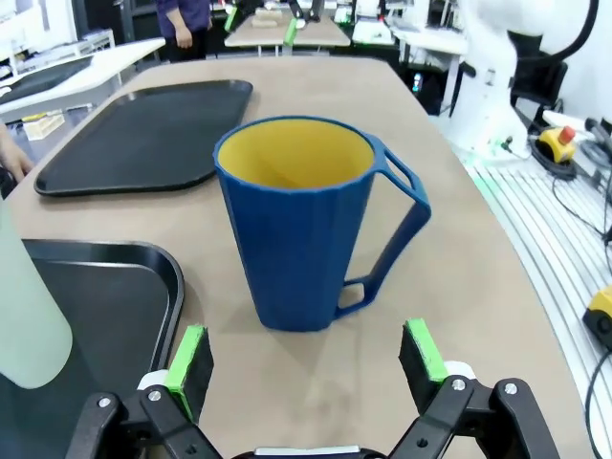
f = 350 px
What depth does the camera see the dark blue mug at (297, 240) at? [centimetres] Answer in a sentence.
The distance from the camera to the dark blue mug at (297, 240) is 15.4 cm.
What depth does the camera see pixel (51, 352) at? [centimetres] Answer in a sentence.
The distance from the camera to pixel (51, 352) is 17.2 cm.
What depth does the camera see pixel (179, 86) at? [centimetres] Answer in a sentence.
The distance from the camera to pixel (179, 86) is 57.2 cm.
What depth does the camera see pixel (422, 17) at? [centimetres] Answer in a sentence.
The distance from the camera to pixel (422, 17) is 291.9 cm.
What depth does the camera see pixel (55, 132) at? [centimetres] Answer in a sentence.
The distance from the camera to pixel (55, 132) is 266.0 cm.
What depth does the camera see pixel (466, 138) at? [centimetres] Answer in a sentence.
The distance from the camera to pixel (466, 138) is 67.9 cm.
